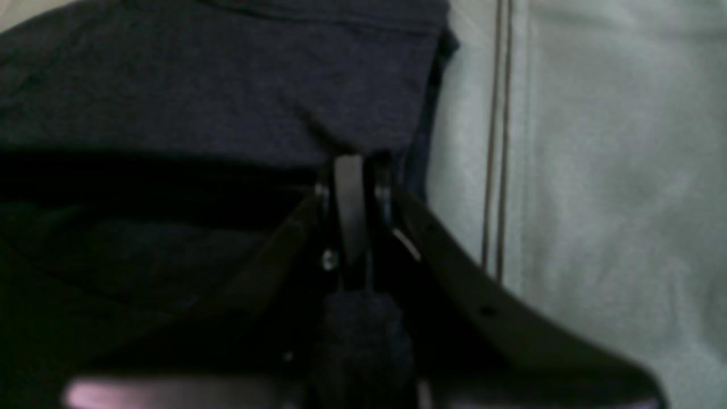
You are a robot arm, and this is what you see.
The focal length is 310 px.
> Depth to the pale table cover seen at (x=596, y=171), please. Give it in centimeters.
14.9 cm
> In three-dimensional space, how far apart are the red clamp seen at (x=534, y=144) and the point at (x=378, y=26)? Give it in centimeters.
no red clamp in this image
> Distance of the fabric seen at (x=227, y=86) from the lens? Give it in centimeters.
16.4 cm
